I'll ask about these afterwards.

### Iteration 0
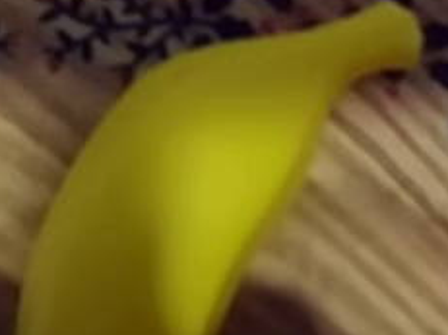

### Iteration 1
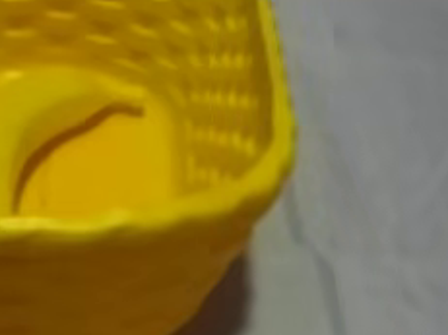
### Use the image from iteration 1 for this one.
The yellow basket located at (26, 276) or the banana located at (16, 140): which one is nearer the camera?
the yellow basket

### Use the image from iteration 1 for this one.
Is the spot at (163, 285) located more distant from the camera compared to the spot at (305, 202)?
no

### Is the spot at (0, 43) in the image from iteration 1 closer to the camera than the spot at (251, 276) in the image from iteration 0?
no

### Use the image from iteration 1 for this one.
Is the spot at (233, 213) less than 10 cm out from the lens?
no

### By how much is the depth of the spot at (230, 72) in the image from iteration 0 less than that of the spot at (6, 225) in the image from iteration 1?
7.2 cm

